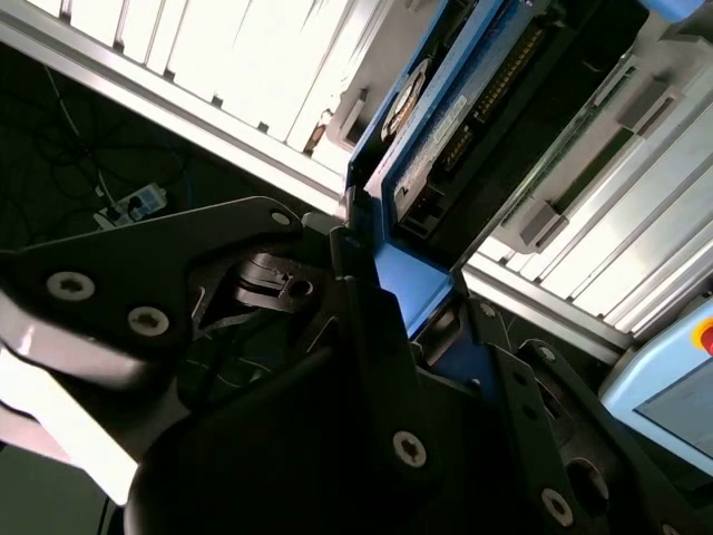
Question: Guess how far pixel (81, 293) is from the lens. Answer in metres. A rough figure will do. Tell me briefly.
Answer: Maybe 0.07 m.

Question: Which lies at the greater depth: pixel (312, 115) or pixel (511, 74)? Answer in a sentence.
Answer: Pixel (312, 115) is further away.

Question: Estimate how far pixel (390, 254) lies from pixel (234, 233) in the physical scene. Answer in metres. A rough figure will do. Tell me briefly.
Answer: Best guess: 0.05 m.

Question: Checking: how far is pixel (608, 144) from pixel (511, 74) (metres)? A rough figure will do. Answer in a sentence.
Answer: My estimate is 0.27 m.

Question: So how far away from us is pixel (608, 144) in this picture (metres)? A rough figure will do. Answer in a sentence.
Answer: It's about 0.33 m away.

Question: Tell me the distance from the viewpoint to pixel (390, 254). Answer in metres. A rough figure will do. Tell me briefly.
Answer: Looks like 0.13 m.

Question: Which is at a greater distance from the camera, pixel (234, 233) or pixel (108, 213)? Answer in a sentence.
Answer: I think pixel (108, 213).

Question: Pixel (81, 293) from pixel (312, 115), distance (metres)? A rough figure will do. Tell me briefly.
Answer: Around 0.30 m.

